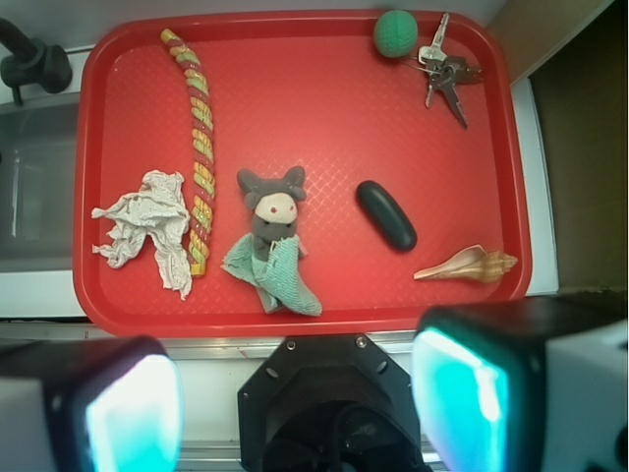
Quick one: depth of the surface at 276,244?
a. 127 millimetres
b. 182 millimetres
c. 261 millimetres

c

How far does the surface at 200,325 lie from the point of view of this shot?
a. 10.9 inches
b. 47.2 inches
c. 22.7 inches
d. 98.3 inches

a

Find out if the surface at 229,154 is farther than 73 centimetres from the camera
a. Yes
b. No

b

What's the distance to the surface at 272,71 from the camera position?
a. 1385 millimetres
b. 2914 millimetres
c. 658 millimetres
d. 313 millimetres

d

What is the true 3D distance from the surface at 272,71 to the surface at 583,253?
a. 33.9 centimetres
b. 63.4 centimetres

a

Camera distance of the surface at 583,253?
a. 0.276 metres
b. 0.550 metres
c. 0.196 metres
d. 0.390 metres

a

